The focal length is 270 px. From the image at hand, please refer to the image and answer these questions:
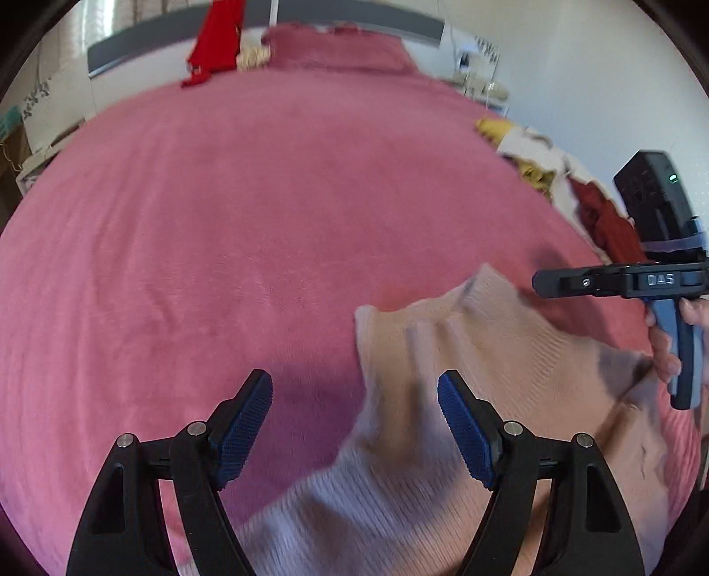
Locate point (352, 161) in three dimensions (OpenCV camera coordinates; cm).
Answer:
(-0.2, -17.3, 30.7)

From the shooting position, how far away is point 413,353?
0.554 ft

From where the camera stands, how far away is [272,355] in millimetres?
160

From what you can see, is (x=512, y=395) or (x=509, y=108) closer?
(x=512, y=395)

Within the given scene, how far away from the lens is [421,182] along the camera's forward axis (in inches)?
12.01

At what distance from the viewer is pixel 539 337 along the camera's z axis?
191 millimetres

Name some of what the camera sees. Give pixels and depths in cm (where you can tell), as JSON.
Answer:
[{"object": "pale pink ribbed sweater", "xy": [507, 369], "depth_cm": 17.0}, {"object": "red garment", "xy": [212, 44]}, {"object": "wide pink bedspread", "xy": [265, 199], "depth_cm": 24.2}]

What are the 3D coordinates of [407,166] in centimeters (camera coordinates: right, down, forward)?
(7.0, -17.7, 32.3)

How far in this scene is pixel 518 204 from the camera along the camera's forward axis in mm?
333

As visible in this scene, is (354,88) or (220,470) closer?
(220,470)

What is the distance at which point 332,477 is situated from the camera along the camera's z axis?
121 millimetres

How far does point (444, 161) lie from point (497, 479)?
0.414m

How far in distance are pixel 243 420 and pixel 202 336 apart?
101mm

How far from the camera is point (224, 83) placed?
0.569 metres

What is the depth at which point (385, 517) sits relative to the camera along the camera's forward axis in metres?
0.108

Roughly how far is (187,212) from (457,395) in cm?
26.4

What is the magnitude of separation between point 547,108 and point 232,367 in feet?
6.304

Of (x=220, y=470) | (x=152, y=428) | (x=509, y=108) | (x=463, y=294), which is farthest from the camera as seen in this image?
(x=509, y=108)
